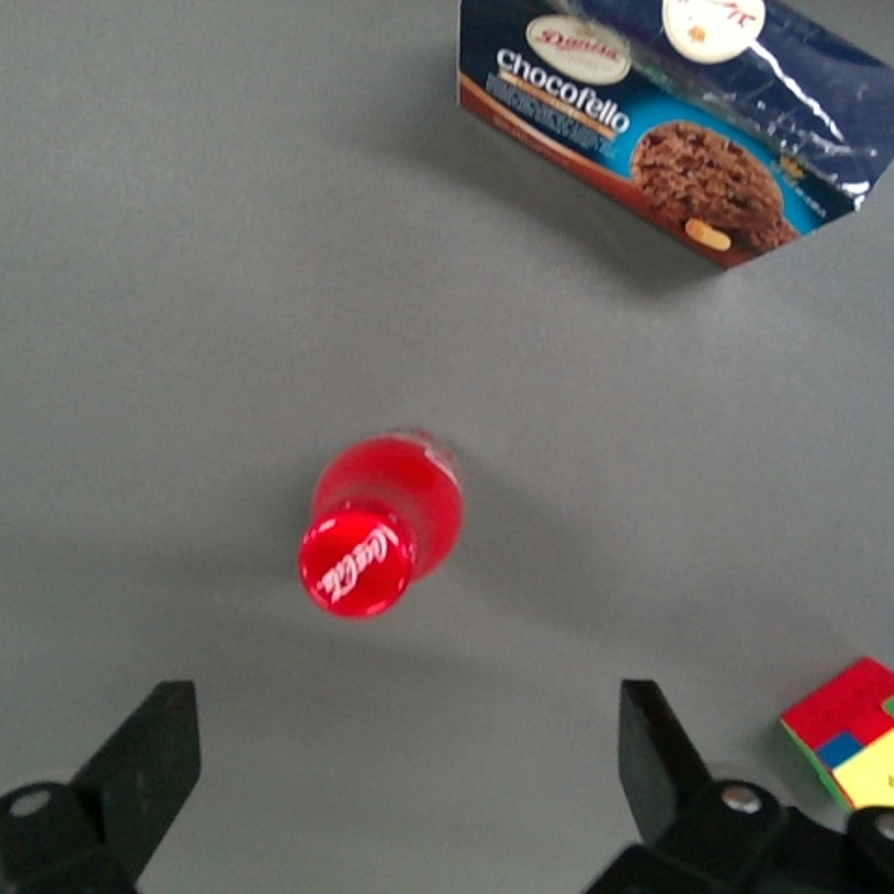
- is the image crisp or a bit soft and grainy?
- a bit soft and grainy
- How far left/right must the TCP travel to sit in line with the multicoloured cube at (889, 732) (cm)? Answer in a sentence.
- The left-right offset of the multicoloured cube at (889, 732) with respect to the end effector is 20.3 cm right.
- Up or down in my own frame, to aim at the multicoloured cube at (889, 732)? Answer in a sentence.
- As shown by the wrist cam, the gripper reaches the multicoloured cube at (889, 732) in aim by moving down.
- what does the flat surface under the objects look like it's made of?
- It looks like a smooth, matte grey material, but the exact material isn't clear.
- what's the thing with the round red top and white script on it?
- a Coca-Cola bottle
